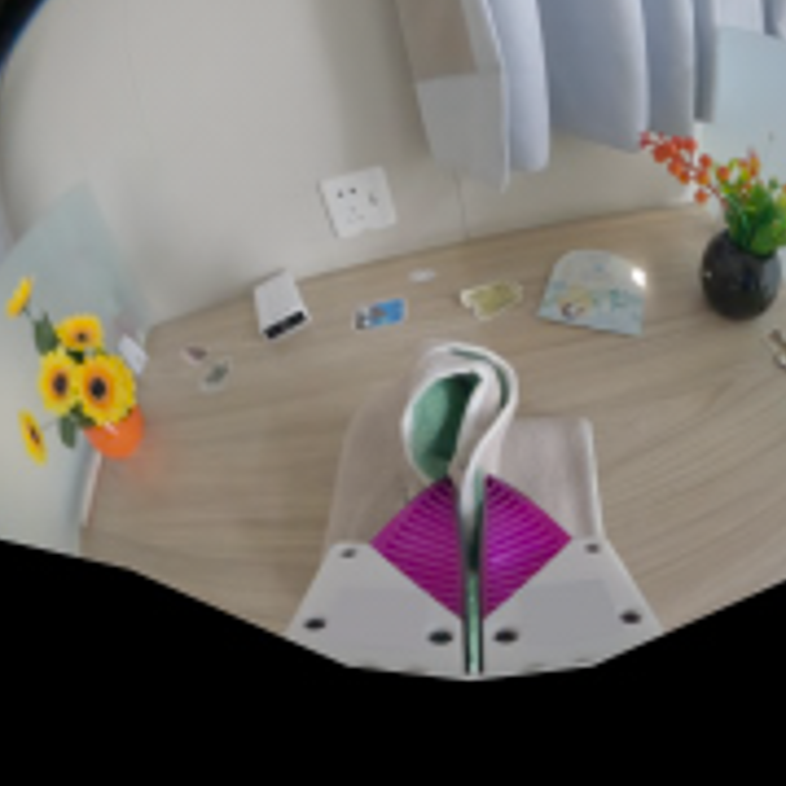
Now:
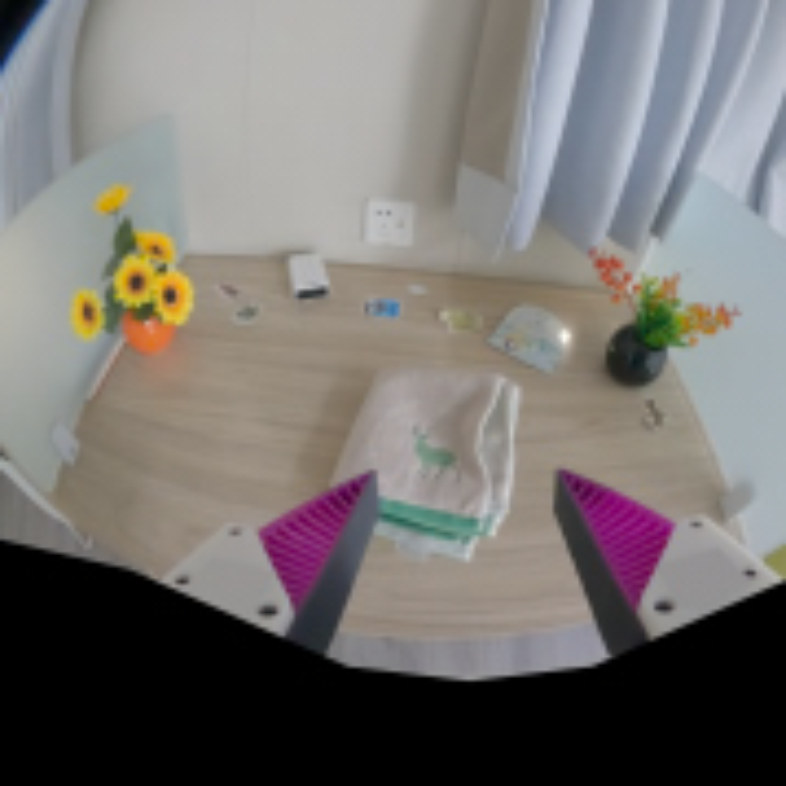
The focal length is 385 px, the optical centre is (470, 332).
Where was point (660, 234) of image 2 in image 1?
[707, 115]
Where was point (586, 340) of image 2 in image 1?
[668, 274]
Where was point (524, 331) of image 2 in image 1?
[583, 286]
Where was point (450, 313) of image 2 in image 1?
[473, 292]
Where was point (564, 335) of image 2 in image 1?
[638, 276]
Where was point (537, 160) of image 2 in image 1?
[516, 29]
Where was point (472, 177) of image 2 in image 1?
[435, 91]
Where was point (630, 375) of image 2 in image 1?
[743, 304]
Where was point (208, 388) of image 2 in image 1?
[183, 488]
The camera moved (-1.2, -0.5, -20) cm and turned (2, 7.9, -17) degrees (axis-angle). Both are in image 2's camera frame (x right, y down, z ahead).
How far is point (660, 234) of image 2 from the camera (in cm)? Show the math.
In image 1: (707, 115)
Lens distortion: too large to triangulate
Depth by eye: about 64.1 cm
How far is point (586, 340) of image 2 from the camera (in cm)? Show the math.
In image 1: (668, 274)
Lens distortion: too large to triangulate
Depth by eye: about 67.3 cm
